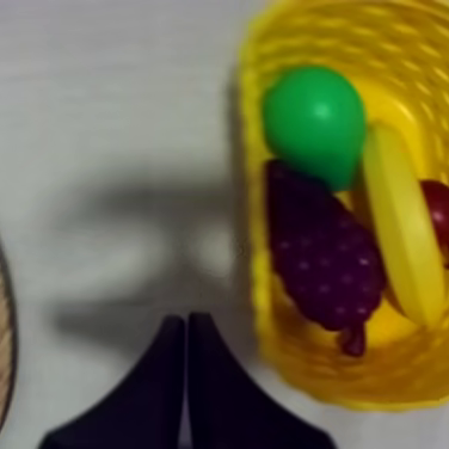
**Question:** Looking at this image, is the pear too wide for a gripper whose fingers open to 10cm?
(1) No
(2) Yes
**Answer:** (1) No

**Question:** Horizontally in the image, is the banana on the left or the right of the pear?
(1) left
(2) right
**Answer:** (2) right

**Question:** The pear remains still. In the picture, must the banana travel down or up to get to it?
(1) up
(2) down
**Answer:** (1) up

